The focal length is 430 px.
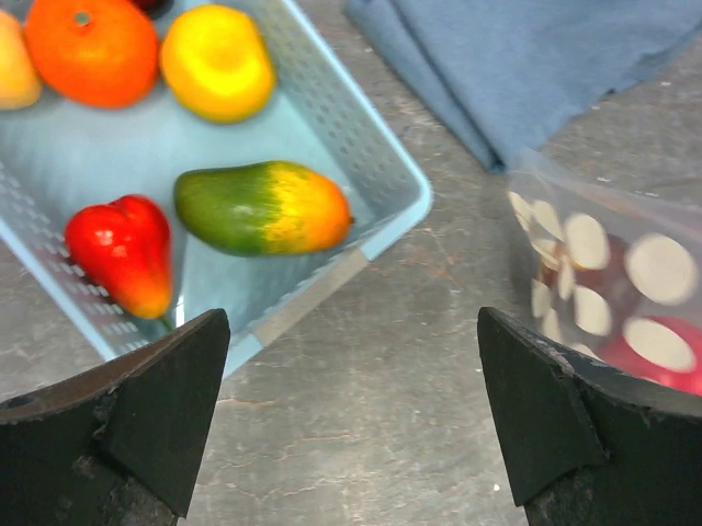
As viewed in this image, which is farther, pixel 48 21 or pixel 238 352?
pixel 48 21

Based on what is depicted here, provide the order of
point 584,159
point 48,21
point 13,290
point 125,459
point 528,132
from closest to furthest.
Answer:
1. point 125,459
2. point 48,21
3. point 13,290
4. point 528,132
5. point 584,159

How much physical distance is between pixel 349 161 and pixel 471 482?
275 millimetres

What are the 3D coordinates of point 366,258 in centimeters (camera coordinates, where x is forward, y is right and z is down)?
(25.9, 0.6, -0.3)

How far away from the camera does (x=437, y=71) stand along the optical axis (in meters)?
0.368

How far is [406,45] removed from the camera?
0.362 m

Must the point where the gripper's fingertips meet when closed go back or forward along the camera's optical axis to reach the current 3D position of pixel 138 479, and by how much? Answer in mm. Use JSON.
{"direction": "back", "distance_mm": 63}

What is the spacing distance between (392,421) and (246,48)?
0.953ft

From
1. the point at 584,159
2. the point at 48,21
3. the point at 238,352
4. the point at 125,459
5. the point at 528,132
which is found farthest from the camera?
the point at 584,159

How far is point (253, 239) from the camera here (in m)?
0.278

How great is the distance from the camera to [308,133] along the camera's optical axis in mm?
344

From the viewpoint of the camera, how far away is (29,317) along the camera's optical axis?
0.280 metres

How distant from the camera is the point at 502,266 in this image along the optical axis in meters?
0.377

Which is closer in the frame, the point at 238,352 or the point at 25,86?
the point at 238,352

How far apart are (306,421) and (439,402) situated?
10.8 cm

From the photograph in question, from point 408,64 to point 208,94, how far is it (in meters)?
0.175

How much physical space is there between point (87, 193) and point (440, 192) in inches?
10.67

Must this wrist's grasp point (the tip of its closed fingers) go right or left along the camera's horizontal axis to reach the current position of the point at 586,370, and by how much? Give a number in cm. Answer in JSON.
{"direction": "right", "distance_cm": 5.0}

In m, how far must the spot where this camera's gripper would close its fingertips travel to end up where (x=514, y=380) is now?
0.058

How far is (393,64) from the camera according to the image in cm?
36.7

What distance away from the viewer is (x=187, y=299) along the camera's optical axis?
0.304 meters

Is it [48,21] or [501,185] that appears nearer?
[48,21]

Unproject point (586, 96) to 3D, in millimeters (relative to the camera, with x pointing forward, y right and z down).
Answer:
(409, 220, -160)

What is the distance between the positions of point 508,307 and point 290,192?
21.7cm

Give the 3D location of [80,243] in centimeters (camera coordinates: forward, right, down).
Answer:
(24.1, -15.7, -1.0)

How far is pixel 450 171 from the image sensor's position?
37.5 cm

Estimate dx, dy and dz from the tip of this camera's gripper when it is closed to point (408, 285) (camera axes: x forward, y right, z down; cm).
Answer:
(20.2, 4.4, 0.0)
